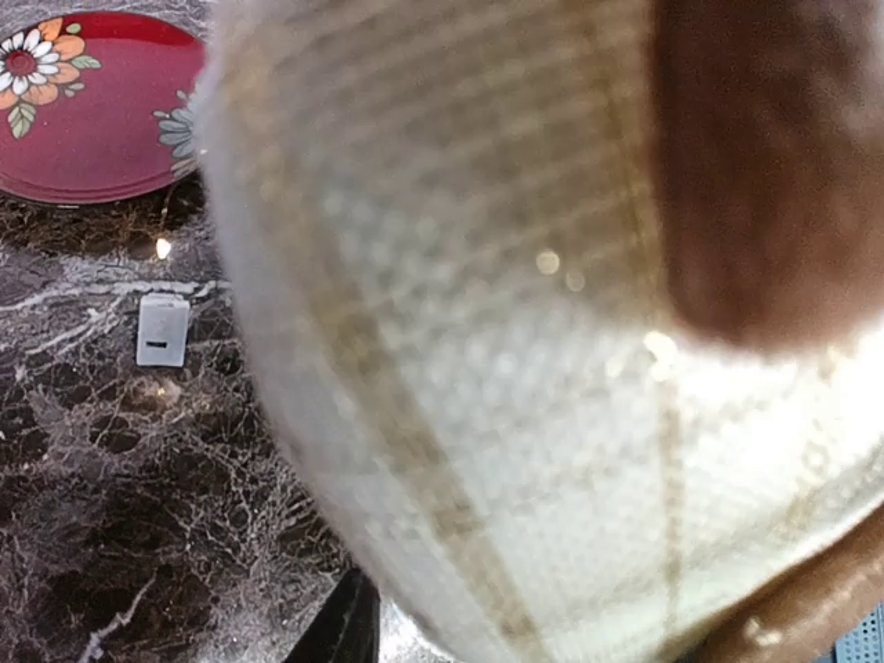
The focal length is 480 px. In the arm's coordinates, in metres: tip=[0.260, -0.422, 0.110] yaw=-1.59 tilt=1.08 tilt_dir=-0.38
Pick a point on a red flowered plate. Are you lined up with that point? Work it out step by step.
Red flowered plate: pixel (97, 86)
Spot straight below the gripper: (302, 584)
Gap right in the picture ≈ -0.161 m
Gap up in the picture ≈ 0.211 m
Picture right, in the arm's axes = (cos(yaw), sin(yaw)) = (cos(-1.59), sin(-1.59)) = (-0.019, -1.000)
Picture up, in the arm's axes = (-sin(yaw), cos(yaw)) = (1.000, -0.019)
Move = gap right · picture right + gap up · picture up = -0.161 · (-0.019, -1.000) + 0.211 · (1.000, -0.019) = (0.214, 0.157) m
Goal = tip + move = (0.260, -0.422) + (0.214, 0.157) = (0.474, -0.265) m
Distance to move = √(0.214² + 0.157²) = 0.265 m
Lined up (within 0.02 m)? 0.265 ≥ 0.02, so no
